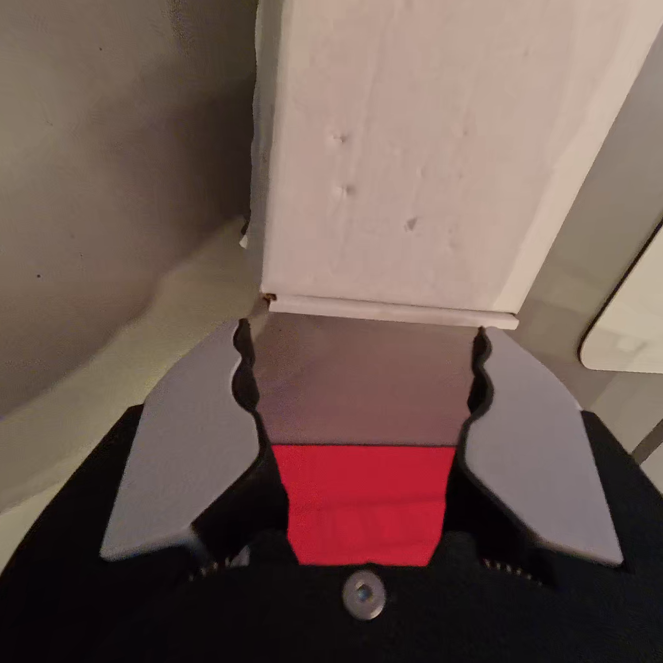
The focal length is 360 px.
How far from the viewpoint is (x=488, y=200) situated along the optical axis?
114 millimetres

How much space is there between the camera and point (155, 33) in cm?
12.0

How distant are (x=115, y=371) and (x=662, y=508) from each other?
0.198 metres

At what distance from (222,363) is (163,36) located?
4.09 inches

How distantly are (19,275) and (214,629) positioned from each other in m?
0.154

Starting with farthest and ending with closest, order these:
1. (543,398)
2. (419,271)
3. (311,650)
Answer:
(419,271) → (543,398) → (311,650)

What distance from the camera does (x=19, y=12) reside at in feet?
0.370

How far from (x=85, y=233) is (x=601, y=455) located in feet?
0.579

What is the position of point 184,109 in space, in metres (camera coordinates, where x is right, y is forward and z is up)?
(-0.049, 0.131, 0.075)

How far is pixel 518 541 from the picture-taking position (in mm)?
57

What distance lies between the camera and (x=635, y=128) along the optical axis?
16.9 cm

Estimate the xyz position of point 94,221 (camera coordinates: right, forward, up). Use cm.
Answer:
(-8.6, 14.2, 4.0)

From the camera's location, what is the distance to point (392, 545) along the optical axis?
0.175 metres

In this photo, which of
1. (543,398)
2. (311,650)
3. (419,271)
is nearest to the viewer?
(311,650)

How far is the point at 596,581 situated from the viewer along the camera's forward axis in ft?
0.161

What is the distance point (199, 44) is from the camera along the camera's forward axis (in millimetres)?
123

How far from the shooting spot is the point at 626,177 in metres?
0.183

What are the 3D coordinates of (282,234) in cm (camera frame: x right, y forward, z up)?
(-1.3, 10.7, 2.8)

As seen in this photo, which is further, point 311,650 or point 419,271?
point 419,271

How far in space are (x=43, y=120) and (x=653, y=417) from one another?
0.506 meters

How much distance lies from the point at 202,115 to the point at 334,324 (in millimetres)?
102
